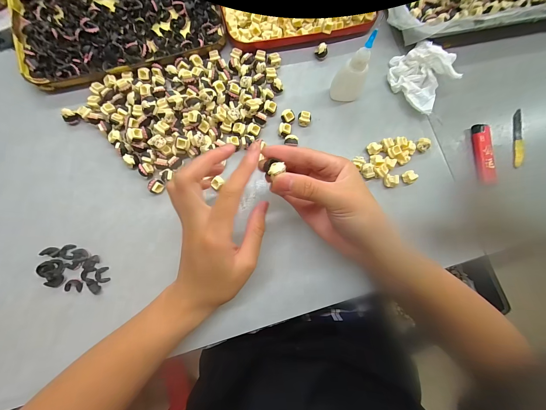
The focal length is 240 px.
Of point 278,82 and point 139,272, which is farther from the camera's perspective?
point 278,82

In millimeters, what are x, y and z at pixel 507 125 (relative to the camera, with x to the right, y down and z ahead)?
(312, -106, 316)

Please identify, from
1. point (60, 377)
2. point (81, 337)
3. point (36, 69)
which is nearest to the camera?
point (60, 377)

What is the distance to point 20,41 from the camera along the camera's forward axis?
11.05 inches

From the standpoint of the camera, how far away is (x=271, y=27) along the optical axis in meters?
0.301

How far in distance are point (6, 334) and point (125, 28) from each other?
1.206ft

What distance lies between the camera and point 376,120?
0.304 meters

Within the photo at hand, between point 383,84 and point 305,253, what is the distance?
9.56 inches

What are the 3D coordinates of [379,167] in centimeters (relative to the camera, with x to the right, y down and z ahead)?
(12.5, -4.5, 28.0)

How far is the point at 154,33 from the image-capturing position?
297mm

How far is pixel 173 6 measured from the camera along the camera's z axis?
0.306 meters

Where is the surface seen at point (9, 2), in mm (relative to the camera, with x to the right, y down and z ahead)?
(-321, -247, 288)

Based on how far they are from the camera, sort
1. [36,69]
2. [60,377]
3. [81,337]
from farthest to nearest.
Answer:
[36,69] → [81,337] → [60,377]

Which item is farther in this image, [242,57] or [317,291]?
[242,57]

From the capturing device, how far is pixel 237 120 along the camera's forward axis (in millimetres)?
281

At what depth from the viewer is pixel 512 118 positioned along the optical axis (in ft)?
1.037

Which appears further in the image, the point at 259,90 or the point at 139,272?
the point at 259,90

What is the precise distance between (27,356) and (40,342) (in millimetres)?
17

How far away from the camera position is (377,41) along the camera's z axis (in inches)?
12.60

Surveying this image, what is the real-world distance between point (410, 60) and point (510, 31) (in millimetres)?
161

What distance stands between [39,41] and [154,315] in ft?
1.142

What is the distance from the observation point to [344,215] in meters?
0.195

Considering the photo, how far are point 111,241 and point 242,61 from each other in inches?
10.37
